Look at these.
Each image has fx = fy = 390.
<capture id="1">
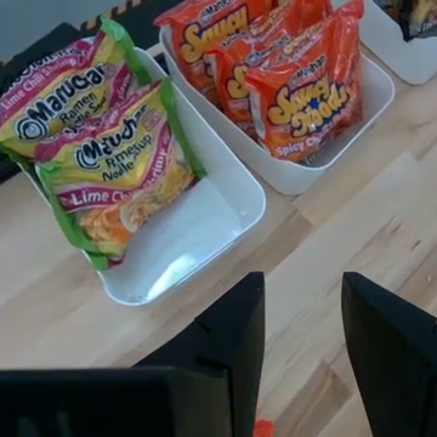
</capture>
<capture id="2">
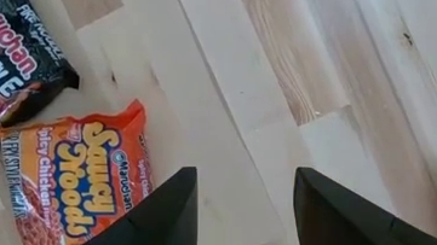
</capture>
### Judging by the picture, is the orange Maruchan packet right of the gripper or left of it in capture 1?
Right.

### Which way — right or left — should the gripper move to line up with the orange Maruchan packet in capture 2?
Left.

